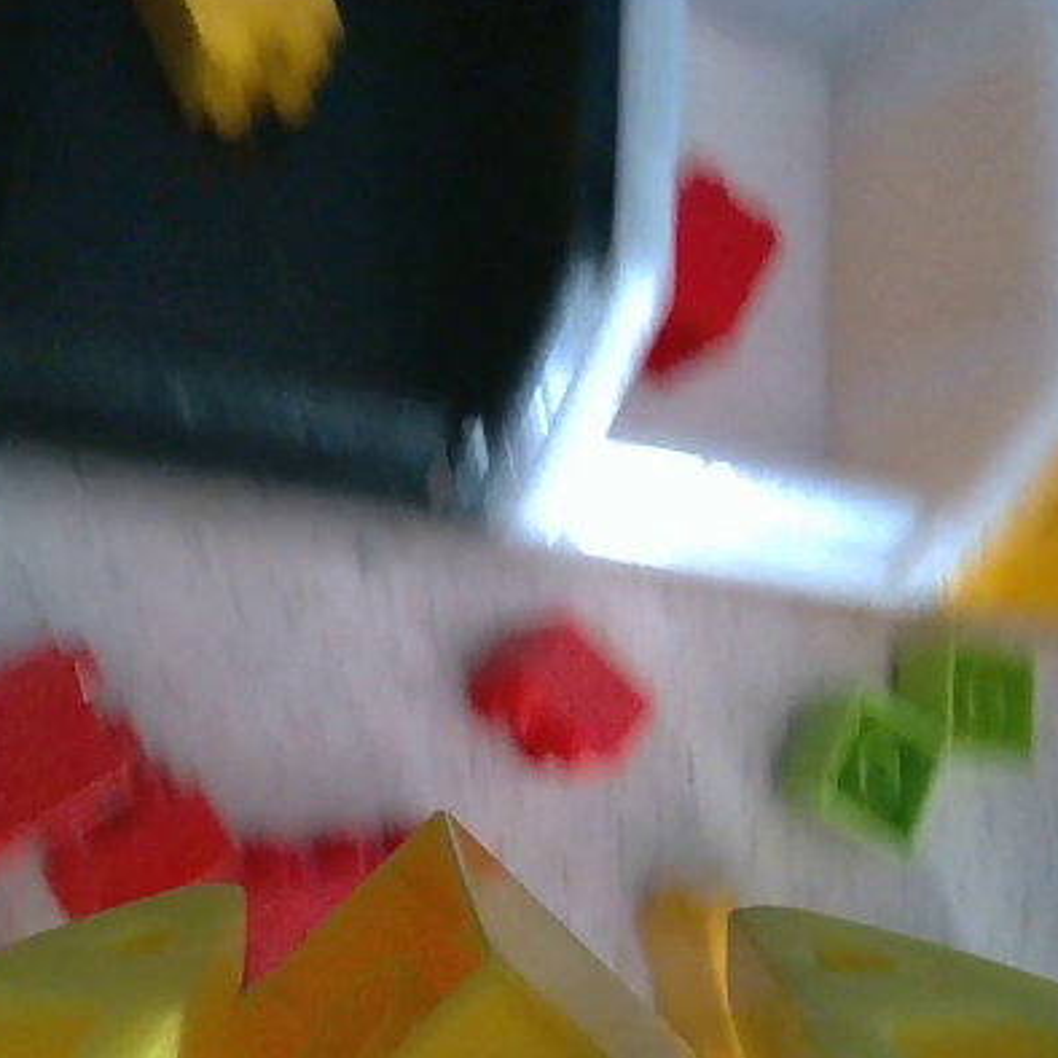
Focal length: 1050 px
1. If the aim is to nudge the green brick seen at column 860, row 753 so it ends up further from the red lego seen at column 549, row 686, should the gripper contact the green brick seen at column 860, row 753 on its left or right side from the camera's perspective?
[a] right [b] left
[b]
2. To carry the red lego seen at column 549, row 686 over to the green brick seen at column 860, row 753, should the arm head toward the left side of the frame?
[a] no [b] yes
[a]
